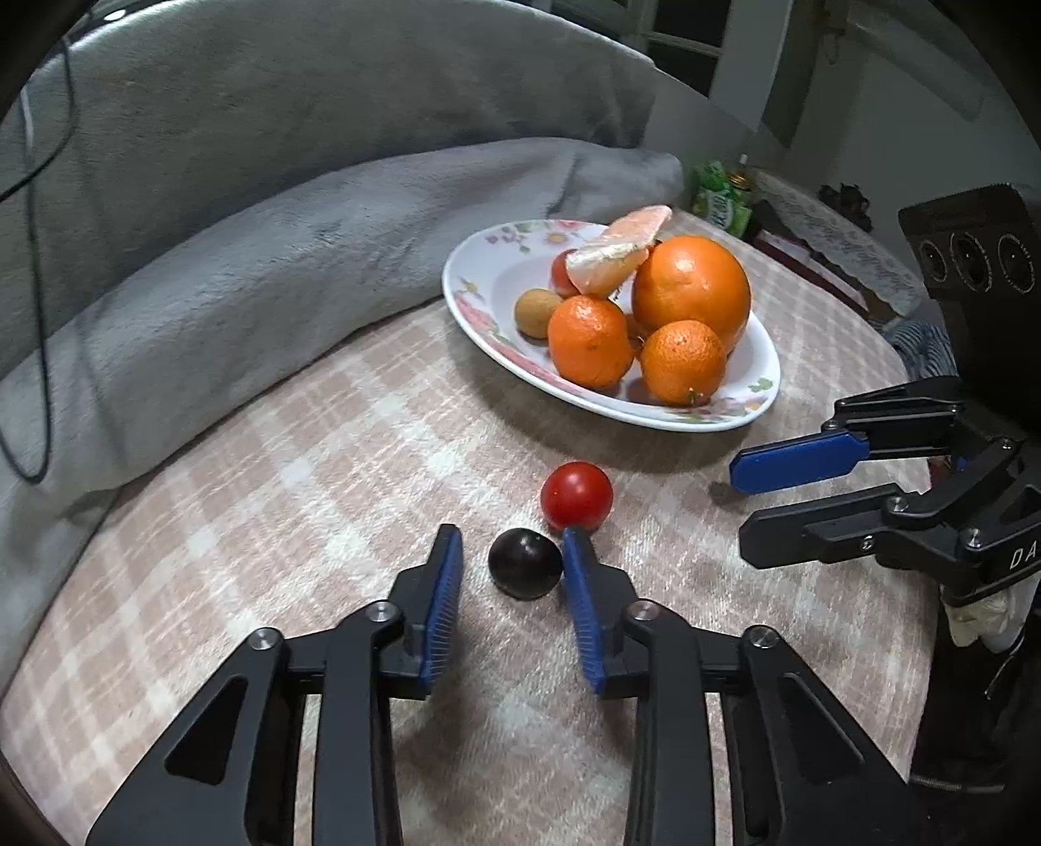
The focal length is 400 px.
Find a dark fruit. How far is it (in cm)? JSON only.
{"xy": [526, 565], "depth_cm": 11.1}
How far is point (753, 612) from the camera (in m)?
0.122
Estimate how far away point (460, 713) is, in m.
0.096
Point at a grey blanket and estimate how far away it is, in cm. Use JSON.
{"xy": [301, 269], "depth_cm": 14.4}
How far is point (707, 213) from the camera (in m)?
0.638
